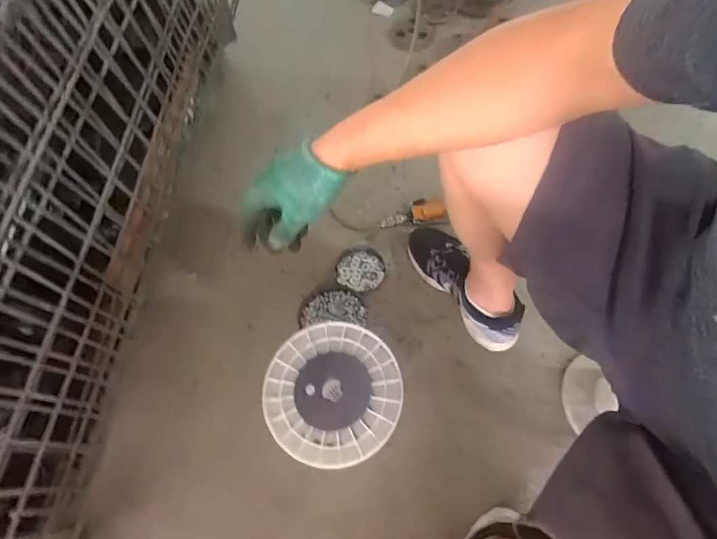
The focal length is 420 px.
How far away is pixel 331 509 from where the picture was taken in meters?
0.71

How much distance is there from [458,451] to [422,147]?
57.4cm

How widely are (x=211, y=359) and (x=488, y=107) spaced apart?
2.231ft

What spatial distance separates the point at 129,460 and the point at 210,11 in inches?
34.91

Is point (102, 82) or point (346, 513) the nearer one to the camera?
point (102, 82)

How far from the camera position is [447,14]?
3.883 feet

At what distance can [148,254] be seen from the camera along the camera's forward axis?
2.623ft

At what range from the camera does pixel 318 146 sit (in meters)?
0.42

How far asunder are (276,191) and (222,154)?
29.33 inches

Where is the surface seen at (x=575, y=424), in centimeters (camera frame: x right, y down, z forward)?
(37.8, 27.1, 73.8)

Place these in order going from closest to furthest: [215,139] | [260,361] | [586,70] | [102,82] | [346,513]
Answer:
[586,70], [102,82], [346,513], [260,361], [215,139]

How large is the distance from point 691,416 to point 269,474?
2.185 feet

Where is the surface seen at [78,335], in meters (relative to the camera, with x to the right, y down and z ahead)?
(-0.413, 0.097, 0.625)

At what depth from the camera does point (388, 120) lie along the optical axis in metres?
0.41

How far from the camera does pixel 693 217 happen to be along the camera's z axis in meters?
0.40

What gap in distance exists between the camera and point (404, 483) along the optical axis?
2.439 ft

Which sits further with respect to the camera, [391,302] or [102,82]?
[391,302]

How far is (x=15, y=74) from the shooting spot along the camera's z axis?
48.3cm

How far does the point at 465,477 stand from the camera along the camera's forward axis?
2.445 ft

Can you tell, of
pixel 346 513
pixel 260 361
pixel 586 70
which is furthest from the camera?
pixel 260 361

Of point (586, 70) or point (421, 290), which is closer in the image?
point (586, 70)

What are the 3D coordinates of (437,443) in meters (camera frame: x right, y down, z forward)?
(0.145, 0.316, 0.770)

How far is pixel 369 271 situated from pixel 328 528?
0.47m
